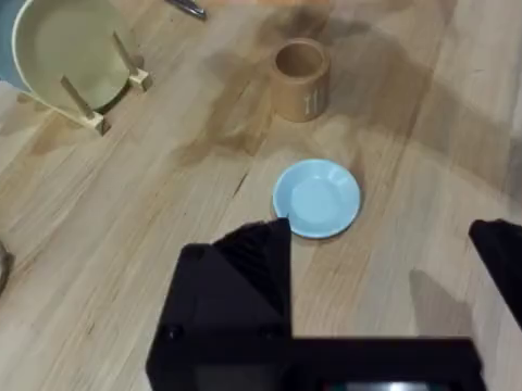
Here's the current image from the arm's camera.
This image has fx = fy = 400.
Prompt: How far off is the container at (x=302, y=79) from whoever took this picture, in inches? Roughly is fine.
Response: 14 in

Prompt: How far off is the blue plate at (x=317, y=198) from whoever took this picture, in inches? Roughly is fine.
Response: 14 in

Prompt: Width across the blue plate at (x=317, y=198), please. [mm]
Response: 79 mm

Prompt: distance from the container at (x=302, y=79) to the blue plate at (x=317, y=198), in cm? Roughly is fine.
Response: 11 cm

